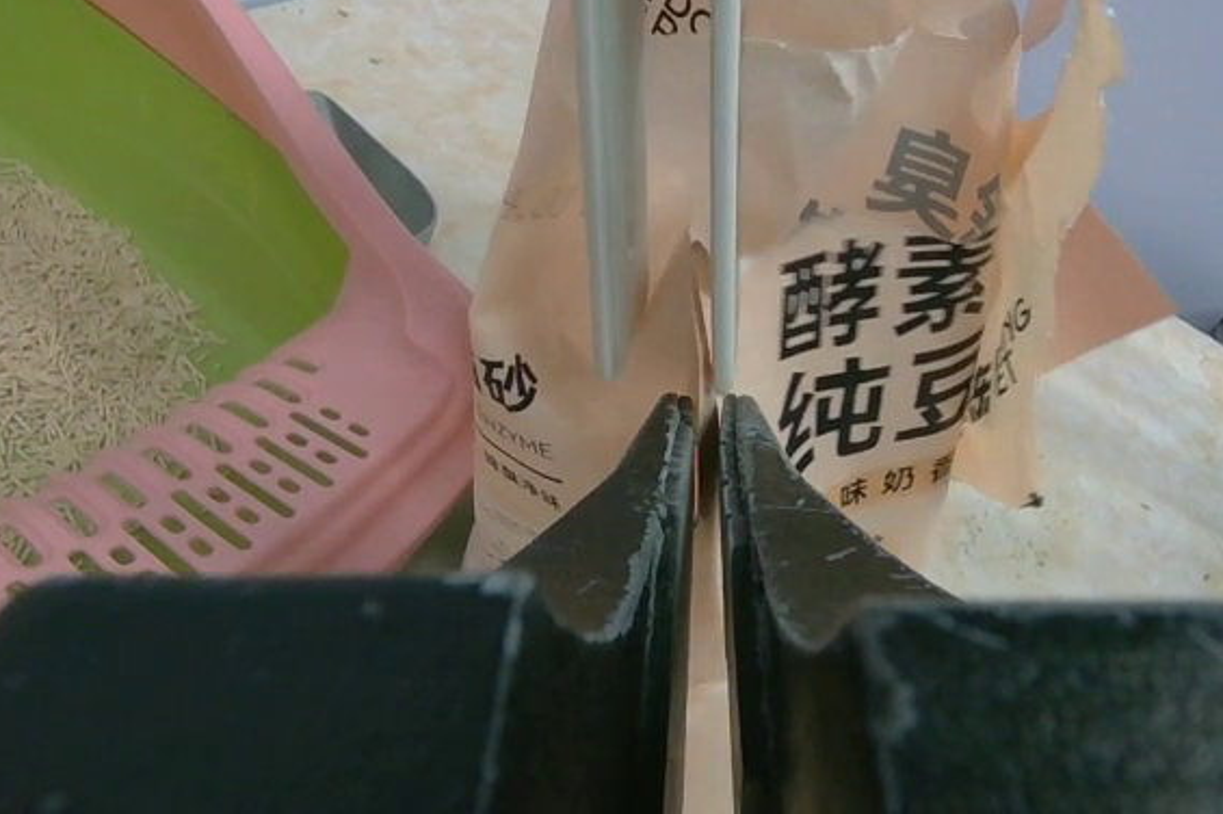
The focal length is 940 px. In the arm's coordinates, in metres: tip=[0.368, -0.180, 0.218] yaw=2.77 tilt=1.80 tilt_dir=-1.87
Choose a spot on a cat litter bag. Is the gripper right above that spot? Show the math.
Cat litter bag: at (877, 319)
Where the gripper would land: (705, 415)
Gap right in the image ~ 0.029 m
Gap up in the image ~ 0.024 m
Image right, in the arm's axes = (cos(yaw), sin(yaw)) = (cos(2.77), sin(2.77)) = (-0.932, 0.363)
Image up, in the arm's axes = (-sin(yaw), cos(yaw)) = (-0.363, -0.932)
Move = gap right * image right + gap up * image up = 0.029 * (-0.932, 0.363) + 0.024 * (-0.363, -0.932) = (-0.036, -0.012) m
Target = tip + move = (0.368, -0.180) + (-0.036, -0.012) = (0.332, -0.192) m
Length of the move = sqrt((-0.036)**2 + (-0.012)**2) = 0.038 m
Lined up (within 0.02 m)? 0.038 >= 0.02, so no
